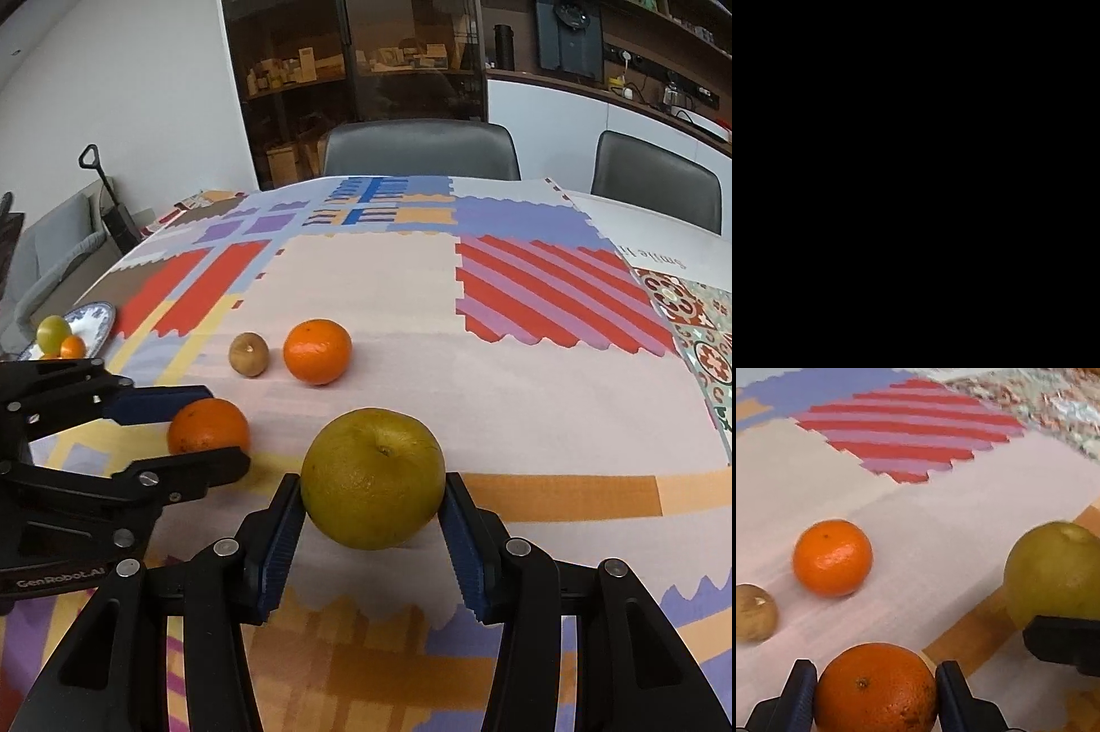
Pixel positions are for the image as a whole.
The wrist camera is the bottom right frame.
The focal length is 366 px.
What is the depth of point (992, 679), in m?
0.159
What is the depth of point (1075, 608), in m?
0.119
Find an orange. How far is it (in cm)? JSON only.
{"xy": [876, 703], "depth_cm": 10.5}
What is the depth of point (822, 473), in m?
0.266
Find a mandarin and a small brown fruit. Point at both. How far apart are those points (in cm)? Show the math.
Mandarin: at (832, 559), depth ≈ 16.7 cm
Small brown fruit: at (748, 613), depth ≈ 15.7 cm
Offset in the image plane ≈ 4.4 cm
Depth offset = 16.7 - 15.7 = 1.0 cm
Straight-line distance = √(offset in the image plane² + depth offset²) = √(4.4² + 1.0²) = 4.5 cm
